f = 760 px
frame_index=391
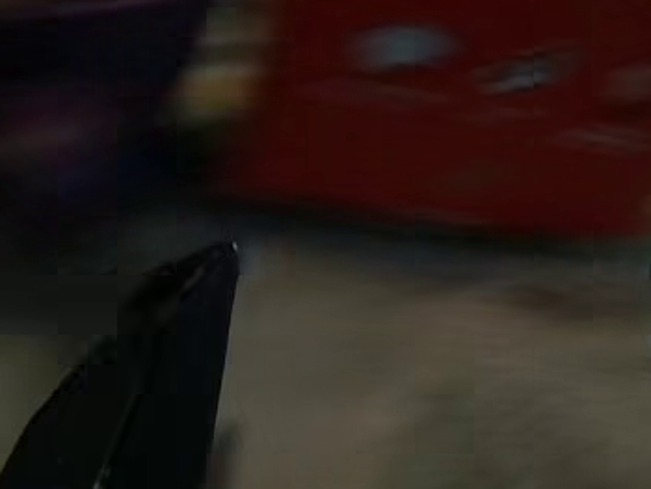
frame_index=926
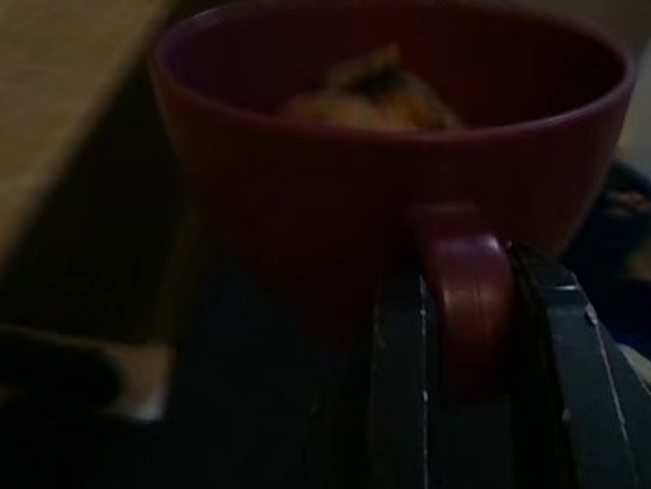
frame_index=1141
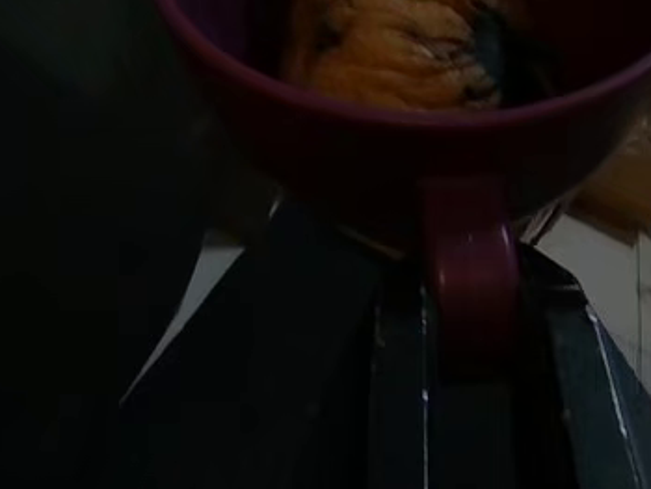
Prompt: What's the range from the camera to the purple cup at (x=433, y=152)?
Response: 100 millimetres.

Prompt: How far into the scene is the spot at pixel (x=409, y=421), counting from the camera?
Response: 76 millimetres.

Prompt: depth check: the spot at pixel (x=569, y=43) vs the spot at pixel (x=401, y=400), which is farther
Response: The spot at pixel (x=569, y=43).

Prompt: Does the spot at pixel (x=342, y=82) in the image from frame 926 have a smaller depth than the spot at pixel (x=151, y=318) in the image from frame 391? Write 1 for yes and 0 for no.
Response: 0

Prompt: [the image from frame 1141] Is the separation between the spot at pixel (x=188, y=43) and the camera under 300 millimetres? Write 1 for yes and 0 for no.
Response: 1

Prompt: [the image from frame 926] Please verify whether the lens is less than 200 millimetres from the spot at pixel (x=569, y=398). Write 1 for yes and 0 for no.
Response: 1

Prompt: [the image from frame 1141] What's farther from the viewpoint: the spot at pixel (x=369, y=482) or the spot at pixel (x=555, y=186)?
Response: The spot at pixel (x=555, y=186).

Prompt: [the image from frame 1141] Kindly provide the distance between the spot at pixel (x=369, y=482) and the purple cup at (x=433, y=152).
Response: 46 millimetres.

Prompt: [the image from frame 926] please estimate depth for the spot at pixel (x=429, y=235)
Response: 105 millimetres.

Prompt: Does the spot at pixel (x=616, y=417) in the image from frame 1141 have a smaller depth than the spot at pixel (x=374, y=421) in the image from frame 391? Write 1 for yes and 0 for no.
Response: 1

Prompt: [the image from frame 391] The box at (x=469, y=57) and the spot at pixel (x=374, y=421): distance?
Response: 84 millimetres.

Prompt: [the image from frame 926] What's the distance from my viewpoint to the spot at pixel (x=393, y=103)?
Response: 174 millimetres.

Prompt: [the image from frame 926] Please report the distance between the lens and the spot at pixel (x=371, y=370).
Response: 80 millimetres.

